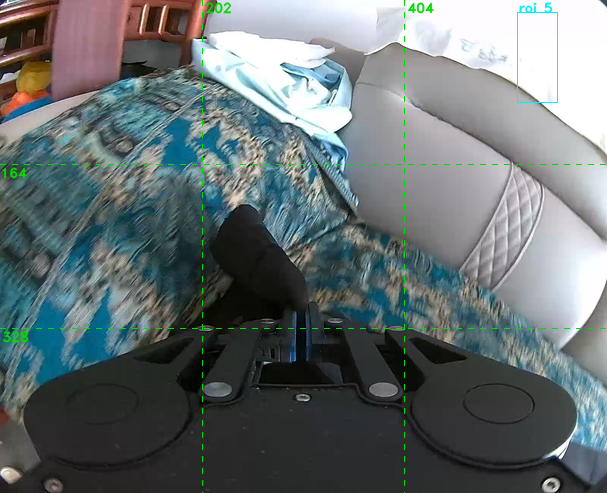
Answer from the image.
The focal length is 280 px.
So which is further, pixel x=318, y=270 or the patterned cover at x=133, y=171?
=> pixel x=318, y=270
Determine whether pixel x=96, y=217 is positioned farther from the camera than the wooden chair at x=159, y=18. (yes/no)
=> no
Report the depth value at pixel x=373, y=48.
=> 45.5 cm
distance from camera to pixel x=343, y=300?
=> 33.1 cm
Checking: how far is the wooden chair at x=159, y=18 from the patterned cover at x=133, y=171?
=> 79.9 cm
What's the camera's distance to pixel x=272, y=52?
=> 48.4 cm
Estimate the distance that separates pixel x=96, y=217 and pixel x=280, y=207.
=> 21.9 cm
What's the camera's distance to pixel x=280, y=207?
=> 35.0 cm
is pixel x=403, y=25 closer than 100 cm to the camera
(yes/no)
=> yes
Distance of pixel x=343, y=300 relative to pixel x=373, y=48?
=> 47.5 cm
